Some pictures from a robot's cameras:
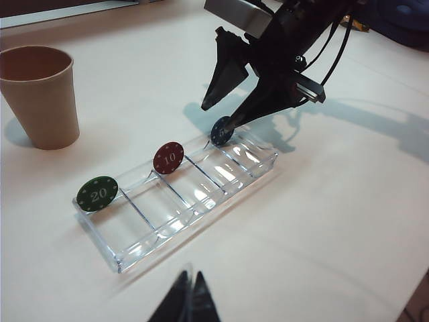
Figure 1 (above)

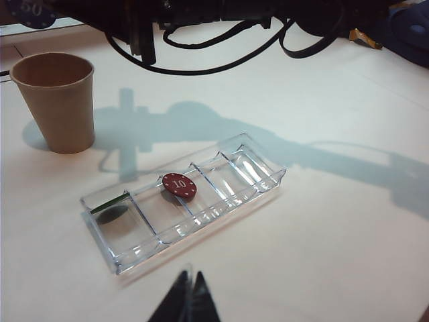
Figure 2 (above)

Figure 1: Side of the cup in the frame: left.
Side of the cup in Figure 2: left.
